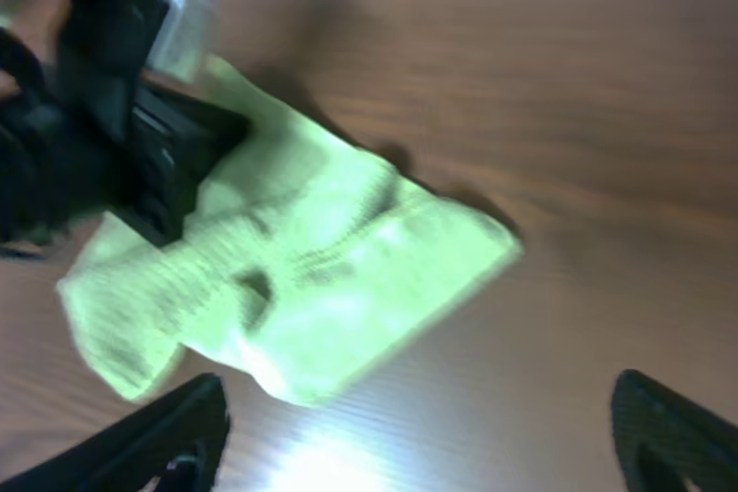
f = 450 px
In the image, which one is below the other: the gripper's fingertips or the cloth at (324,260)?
In the image, the gripper's fingertips are below the cloth at (324,260).
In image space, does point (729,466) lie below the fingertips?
Yes.
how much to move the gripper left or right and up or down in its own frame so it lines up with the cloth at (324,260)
Shift 5.6 centimeters to the left and 5.3 centimeters down.
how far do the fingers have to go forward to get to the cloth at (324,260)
Something like 17.5 centimeters.
